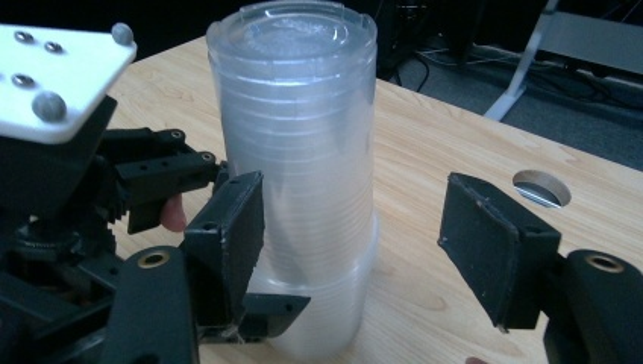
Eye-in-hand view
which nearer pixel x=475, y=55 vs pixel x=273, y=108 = Pixel x=273, y=108.
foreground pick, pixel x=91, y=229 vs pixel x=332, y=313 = Pixel x=91, y=229.
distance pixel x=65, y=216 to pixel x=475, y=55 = 210.2 cm.
